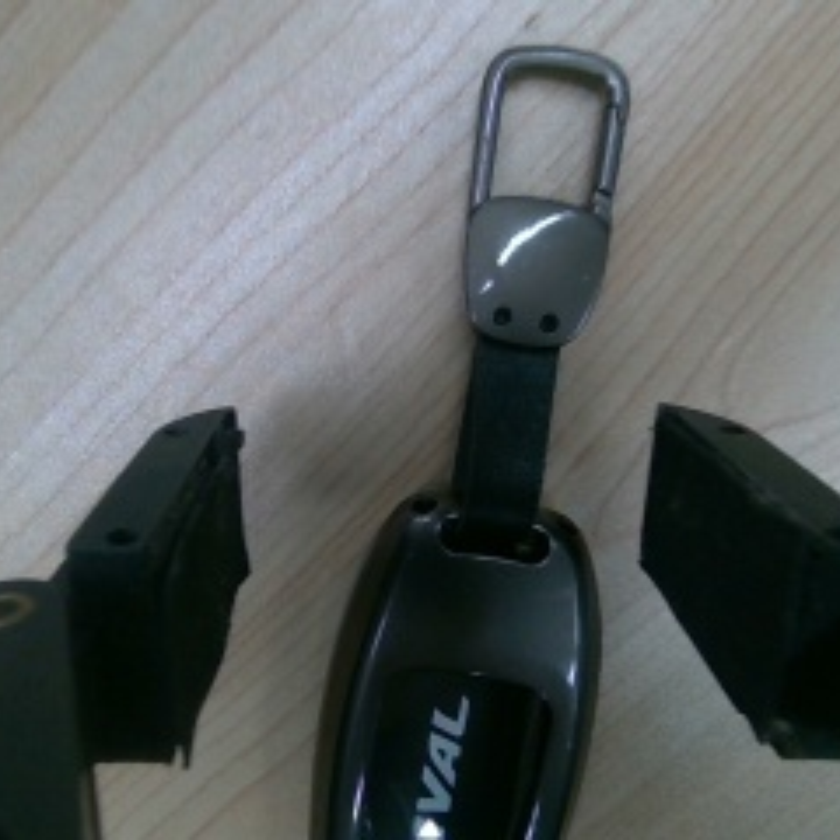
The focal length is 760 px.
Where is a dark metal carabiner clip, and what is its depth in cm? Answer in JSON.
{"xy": [533, 236], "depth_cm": 10.9}
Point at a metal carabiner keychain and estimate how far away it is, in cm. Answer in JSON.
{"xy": [456, 715], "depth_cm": 11.5}
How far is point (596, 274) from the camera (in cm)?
10.9
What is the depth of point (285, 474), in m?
0.125
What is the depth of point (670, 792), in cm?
13.3
